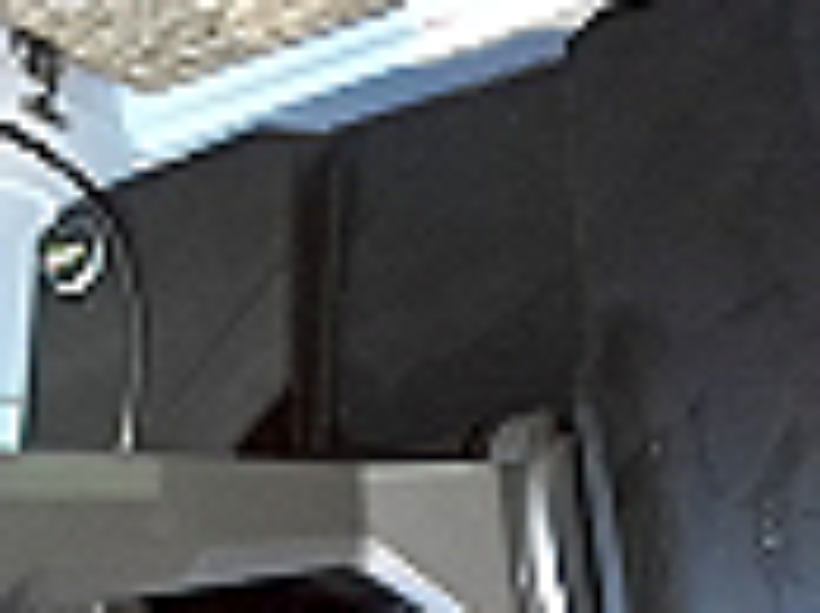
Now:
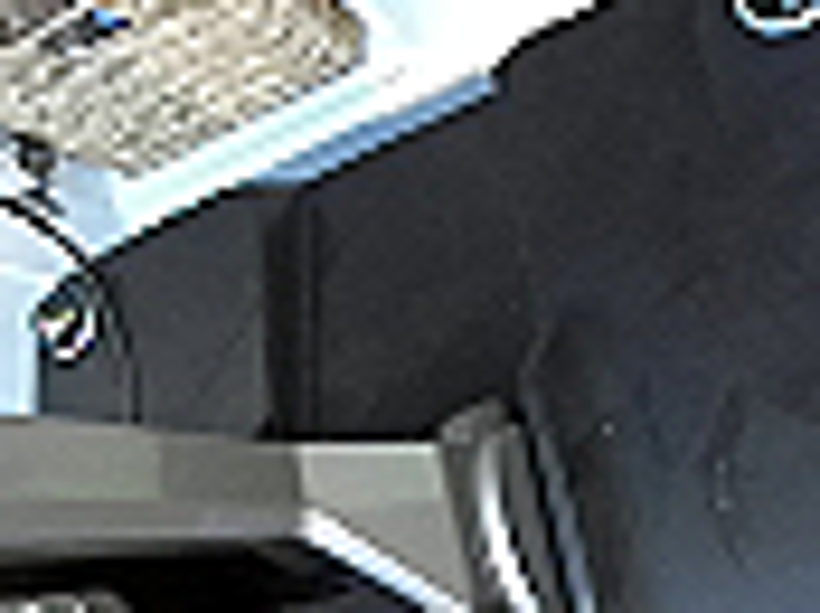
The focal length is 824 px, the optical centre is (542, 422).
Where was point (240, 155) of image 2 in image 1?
[269, 83]
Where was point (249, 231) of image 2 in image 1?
[276, 178]
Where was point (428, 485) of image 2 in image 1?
[483, 509]
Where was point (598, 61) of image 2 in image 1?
[682, 46]
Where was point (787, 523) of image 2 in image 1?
out of view
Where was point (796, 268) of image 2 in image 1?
out of view
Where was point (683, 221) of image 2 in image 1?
[758, 237]
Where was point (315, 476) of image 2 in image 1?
[378, 501]
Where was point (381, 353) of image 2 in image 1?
[413, 330]
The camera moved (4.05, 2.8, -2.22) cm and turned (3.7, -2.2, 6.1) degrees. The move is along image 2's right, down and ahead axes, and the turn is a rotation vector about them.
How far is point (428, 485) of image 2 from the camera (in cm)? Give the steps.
In image 1: (483, 509)
Lens distortion: small
Corrected for the turn = (483, 509) rotated by (-3.7, 2.2, -6.1) degrees = (527, 567)
Disparity in x = 527 - 428 = 99 px
Pixels from centre = 527 - 542 = -15 px
Depth = (focal length * move right - pixels from centre * move ahead) / disparity = (824 * 4.05 - (-15) * (-2.22)) / 99 = (3337.2 - 33.3) / 99 = 3303.9 / 99 = 33.4 cm
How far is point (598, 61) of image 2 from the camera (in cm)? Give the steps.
In image 1: (682, 46)
Lens distortion: small
Corrected for the turn = (682, 46) rotated by (-3.7, 2.2, -6.1) degrees = (673, 92)
Disparity in x = 673 - 598 = 75 px
Pixels from centre = 673 - 542 = 131 px
Depth = (focal length * move right - pixels from centre * move ahead) / disparity = (824 * 4.05 - 131 * (-2.22)) / 75 = (3337.2 - (-290.82)) / 75 = 3628.02 / 75 = 48.4 cm
